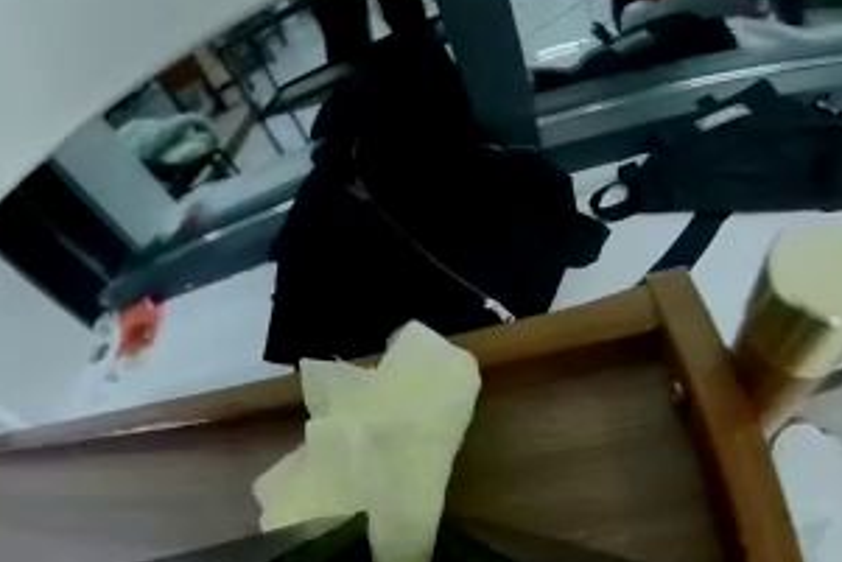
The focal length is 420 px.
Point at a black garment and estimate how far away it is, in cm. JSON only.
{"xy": [443, 227], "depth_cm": 47.8}
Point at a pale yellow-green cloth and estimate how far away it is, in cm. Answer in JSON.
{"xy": [387, 429], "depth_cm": 11.4}
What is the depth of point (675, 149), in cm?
45.7
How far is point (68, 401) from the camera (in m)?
0.731
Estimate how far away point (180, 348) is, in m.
0.681
